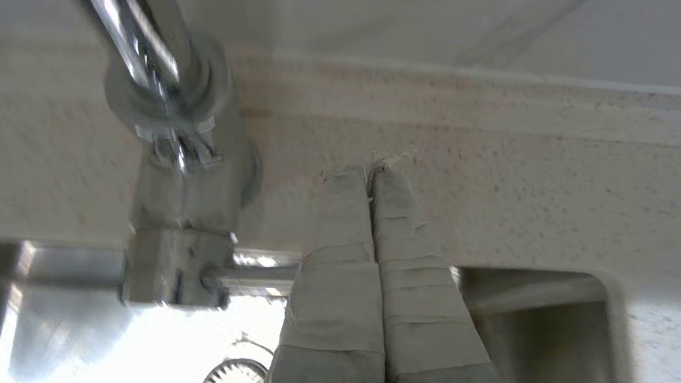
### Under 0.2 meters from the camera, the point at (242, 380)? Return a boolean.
False

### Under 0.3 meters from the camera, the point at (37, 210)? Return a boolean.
True

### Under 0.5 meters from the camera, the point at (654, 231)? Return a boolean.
True

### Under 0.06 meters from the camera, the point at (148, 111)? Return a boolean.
False

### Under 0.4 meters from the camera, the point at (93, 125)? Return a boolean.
True

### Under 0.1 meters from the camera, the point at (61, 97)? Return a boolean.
False

